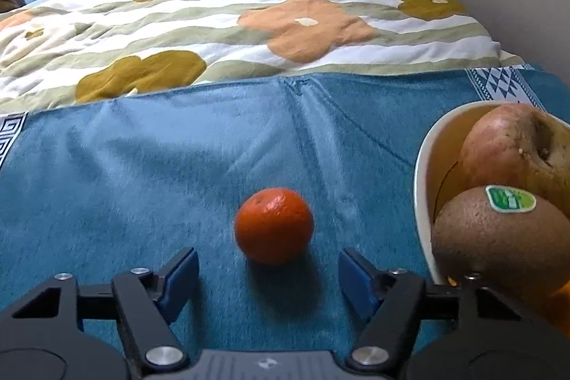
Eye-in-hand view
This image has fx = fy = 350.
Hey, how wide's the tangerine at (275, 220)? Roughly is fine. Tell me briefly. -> Width-wise, the tangerine at (275, 220) comes in at 4 cm.
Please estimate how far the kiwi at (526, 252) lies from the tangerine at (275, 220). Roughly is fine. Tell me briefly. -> The straight-line distance between the kiwi at (526, 252) and the tangerine at (275, 220) is 10 cm.
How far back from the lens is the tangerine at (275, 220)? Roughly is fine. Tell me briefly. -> Looking through the camera, the tangerine at (275, 220) is about 15 cm away.
